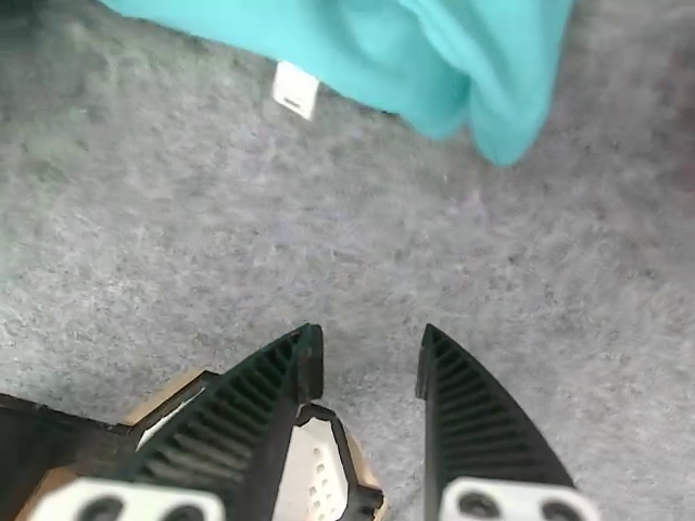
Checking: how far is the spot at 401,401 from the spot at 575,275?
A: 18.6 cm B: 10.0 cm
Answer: B
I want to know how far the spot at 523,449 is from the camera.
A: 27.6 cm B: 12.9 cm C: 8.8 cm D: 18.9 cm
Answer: C
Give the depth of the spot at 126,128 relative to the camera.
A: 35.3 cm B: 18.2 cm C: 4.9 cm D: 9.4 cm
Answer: B
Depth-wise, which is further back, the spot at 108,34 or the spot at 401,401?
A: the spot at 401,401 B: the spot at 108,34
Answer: A
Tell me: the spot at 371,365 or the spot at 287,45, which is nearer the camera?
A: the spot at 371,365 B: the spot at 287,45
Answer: B
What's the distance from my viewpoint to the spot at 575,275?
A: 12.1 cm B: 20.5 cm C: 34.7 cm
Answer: B
